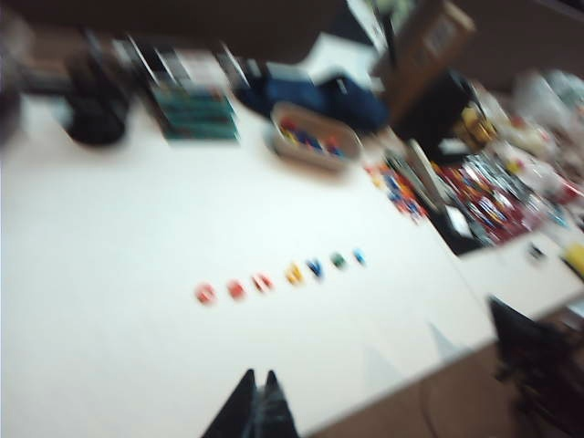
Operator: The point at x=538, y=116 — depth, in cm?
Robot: 135.6 centimeters
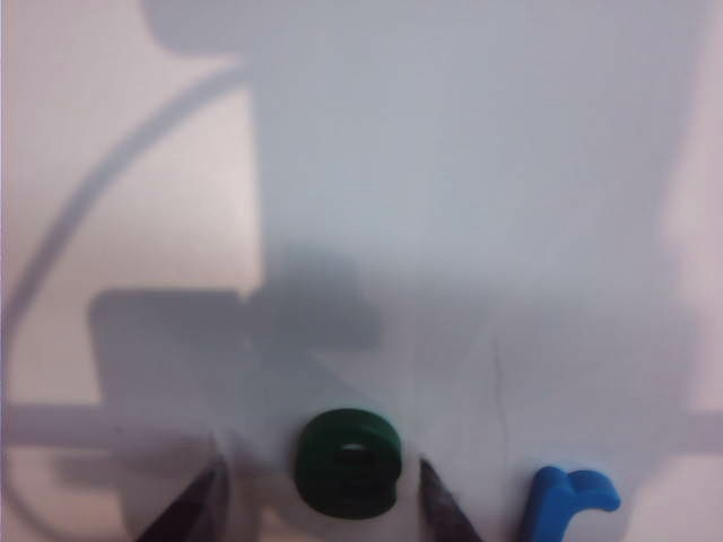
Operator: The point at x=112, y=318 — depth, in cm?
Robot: 10.1 centimeters
